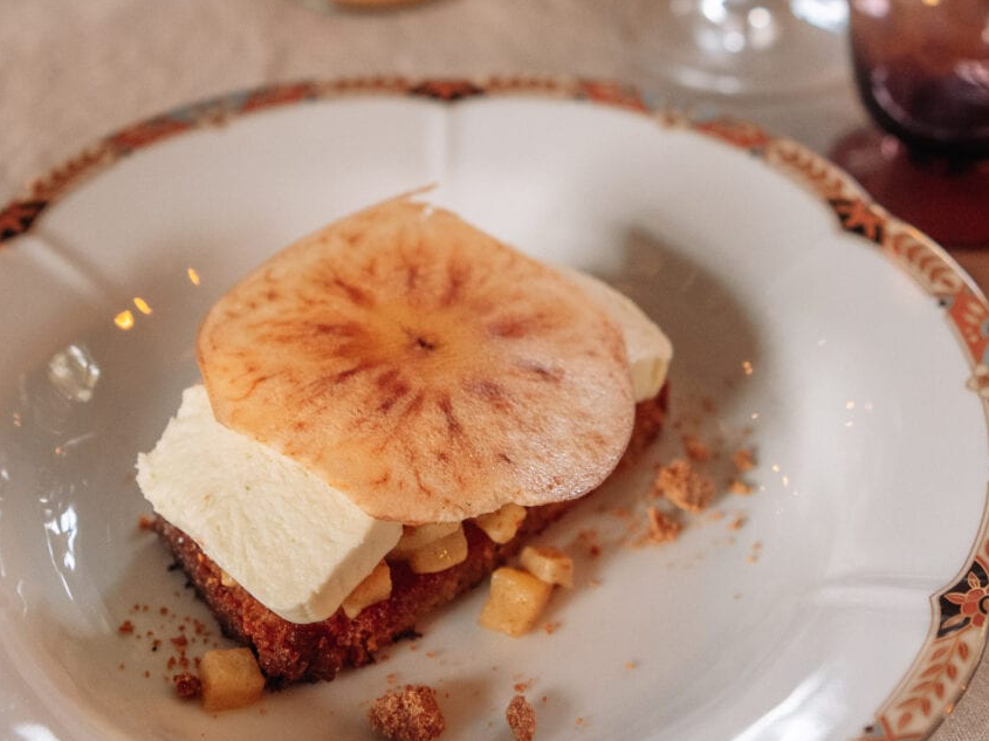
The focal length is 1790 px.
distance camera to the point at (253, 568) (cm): 31.6
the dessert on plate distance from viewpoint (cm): 32.2
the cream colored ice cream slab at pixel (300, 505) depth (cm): 31.9
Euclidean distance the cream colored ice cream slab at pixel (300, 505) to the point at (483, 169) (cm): 10.8
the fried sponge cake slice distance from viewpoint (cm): 32.5
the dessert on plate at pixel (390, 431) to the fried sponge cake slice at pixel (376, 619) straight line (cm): 3.4
